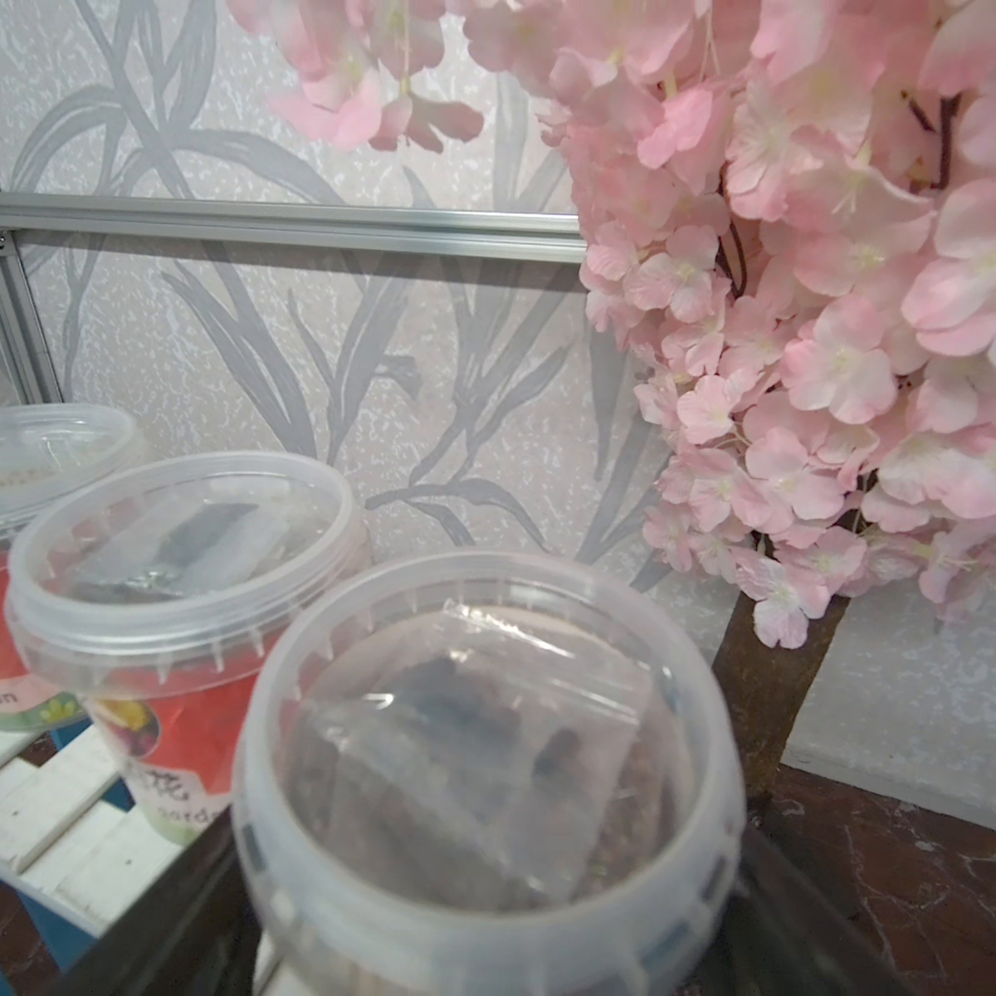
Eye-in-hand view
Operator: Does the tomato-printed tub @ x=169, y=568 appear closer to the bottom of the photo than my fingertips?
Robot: no
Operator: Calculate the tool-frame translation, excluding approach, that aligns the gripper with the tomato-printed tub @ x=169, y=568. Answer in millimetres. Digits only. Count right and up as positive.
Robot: [-62, 26]
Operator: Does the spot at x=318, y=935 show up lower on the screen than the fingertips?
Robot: yes
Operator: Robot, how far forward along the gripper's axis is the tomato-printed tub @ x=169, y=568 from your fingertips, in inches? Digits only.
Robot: 1.3
